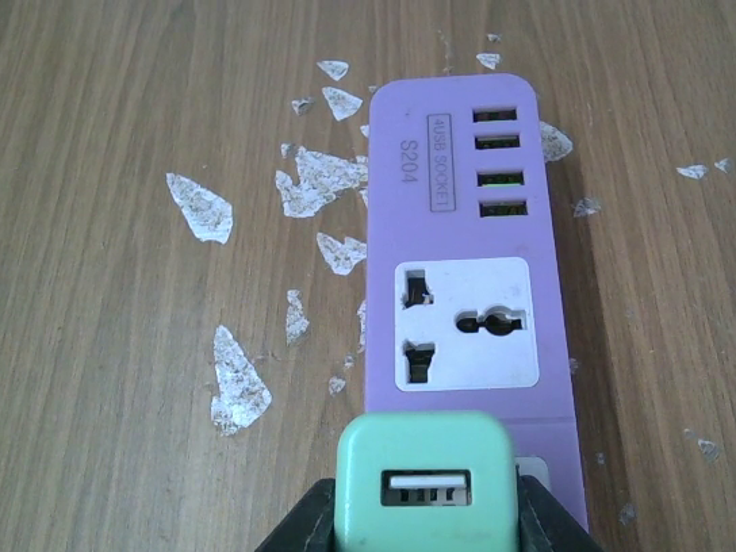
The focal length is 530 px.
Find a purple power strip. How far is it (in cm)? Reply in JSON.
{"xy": [444, 131], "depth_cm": 14.6}
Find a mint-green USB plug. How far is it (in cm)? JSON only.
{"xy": [426, 510], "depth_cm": 7.1}
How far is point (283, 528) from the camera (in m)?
0.07
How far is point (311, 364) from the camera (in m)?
0.16
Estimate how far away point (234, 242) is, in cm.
17.6
